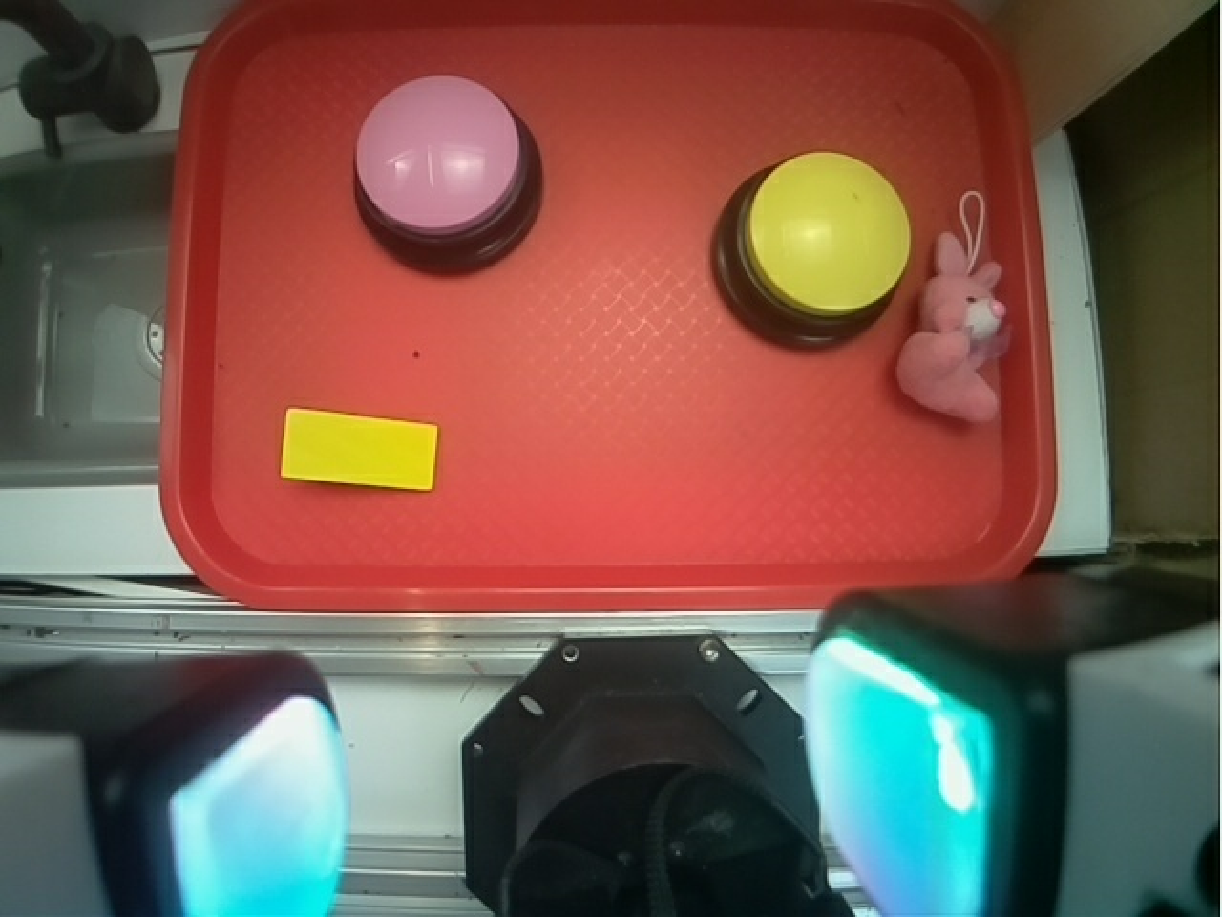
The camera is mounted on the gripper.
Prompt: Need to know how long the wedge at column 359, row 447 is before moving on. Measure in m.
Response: 0.064 metres

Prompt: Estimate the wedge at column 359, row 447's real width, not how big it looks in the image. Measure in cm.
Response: 3.0 centimetres

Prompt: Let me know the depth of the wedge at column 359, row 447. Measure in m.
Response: 0.273 metres

